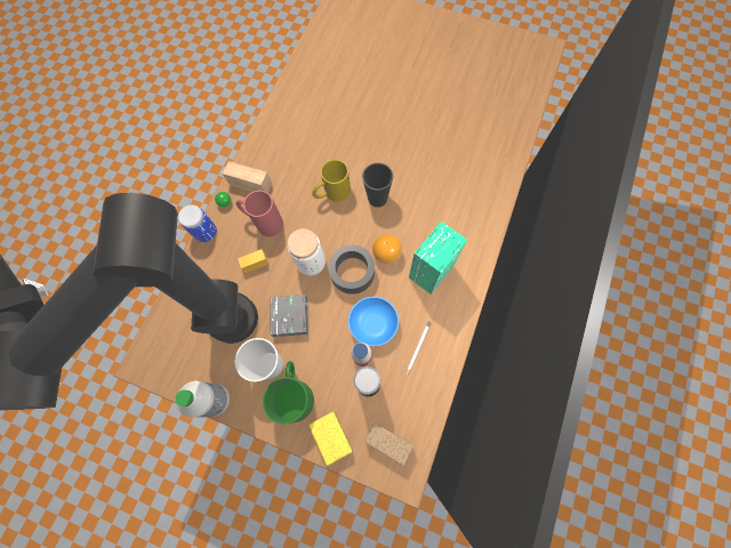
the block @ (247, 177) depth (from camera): 1.1 m.
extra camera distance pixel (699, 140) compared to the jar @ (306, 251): 1.0 m.
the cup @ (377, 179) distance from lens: 1.1 m.
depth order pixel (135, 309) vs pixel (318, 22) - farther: Pixel (135, 309).
